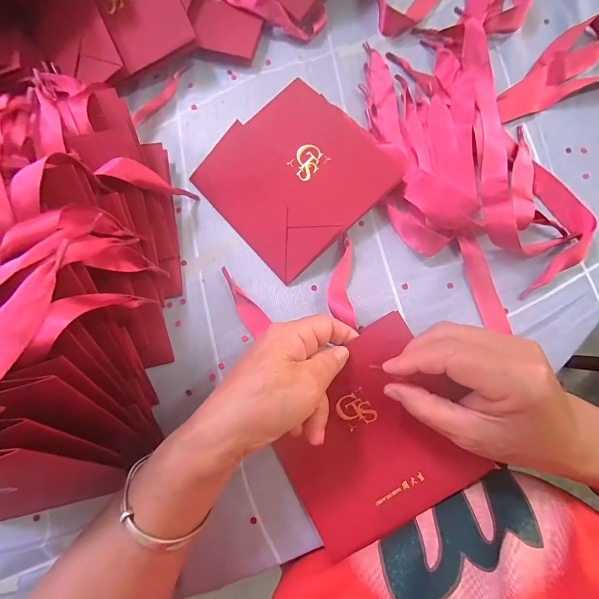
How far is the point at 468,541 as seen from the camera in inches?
7.89

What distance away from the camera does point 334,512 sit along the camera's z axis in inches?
9.07

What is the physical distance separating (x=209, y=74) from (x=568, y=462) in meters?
0.43

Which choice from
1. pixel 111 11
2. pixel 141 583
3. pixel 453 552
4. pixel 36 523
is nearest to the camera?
pixel 141 583

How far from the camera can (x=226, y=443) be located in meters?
0.17

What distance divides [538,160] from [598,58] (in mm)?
121

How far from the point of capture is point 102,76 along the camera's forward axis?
29.3 cm

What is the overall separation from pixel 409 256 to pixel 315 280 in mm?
85

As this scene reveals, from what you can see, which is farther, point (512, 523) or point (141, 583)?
point (512, 523)

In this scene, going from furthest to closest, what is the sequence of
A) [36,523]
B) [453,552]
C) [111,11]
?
[111,11] > [36,523] > [453,552]

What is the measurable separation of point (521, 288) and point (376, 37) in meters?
0.28

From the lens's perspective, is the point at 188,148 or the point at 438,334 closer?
the point at 438,334

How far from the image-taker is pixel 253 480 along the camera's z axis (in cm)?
24.5

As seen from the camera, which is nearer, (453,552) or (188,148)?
(453,552)

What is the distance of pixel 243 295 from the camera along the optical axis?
0.880ft

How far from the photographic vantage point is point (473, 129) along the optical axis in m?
0.28

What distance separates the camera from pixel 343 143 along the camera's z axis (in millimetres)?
279

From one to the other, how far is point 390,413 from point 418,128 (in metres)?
0.26

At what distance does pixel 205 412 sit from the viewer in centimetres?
17.7

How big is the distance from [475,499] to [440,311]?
14.3 cm

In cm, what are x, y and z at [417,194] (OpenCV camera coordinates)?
(10.2, -9.0, 27.2)

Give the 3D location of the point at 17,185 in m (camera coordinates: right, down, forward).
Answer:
(-0.174, -0.070, 0.194)

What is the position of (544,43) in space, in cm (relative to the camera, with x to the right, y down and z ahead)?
(24.2, -25.3, 31.7)
